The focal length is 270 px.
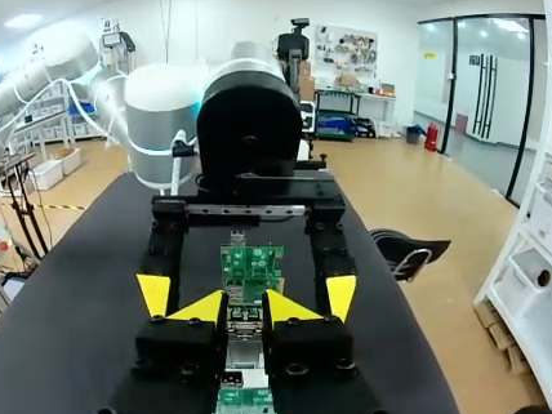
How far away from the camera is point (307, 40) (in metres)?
2.162

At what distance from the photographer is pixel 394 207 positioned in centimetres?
224.1

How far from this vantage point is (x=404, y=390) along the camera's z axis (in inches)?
10.03

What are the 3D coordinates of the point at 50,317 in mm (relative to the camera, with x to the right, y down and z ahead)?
(-350, 184, 294)

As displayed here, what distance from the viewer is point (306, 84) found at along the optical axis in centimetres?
332.9

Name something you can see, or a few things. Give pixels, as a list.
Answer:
- module (244, 343)

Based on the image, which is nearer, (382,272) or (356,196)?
(382,272)

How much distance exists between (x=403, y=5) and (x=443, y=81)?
1547 mm

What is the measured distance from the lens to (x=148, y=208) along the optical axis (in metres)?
0.616

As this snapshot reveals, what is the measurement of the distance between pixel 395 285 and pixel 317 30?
4375 millimetres

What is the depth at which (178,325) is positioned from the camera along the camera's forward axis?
81mm

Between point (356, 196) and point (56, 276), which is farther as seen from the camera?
point (356, 196)

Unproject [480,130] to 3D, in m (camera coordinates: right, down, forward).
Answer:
(3.051, -1.066, 3.074)

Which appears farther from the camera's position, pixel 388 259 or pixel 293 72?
pixel 293 72

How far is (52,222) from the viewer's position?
1.755 m

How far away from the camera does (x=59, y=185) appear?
7.763ft

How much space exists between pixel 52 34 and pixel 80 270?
18.412ft

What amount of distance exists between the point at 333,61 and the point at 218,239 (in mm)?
4283
